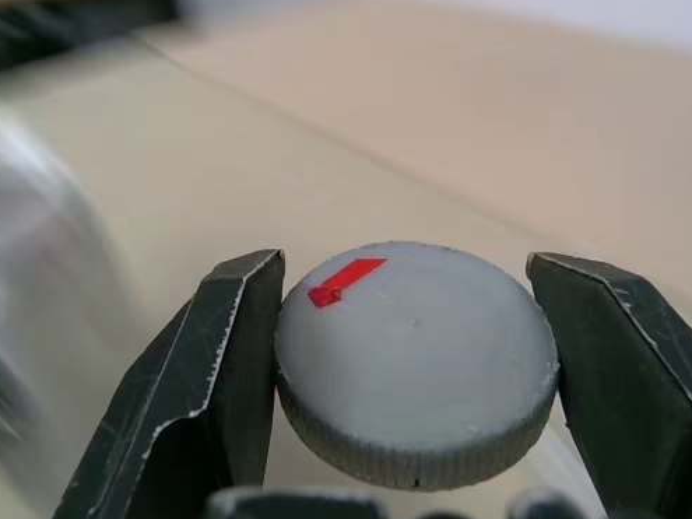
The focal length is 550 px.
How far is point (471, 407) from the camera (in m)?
0.076
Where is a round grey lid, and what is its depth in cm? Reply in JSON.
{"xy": [415, 364], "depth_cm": 8.2}
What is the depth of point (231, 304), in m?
0.073
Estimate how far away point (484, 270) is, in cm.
10.0
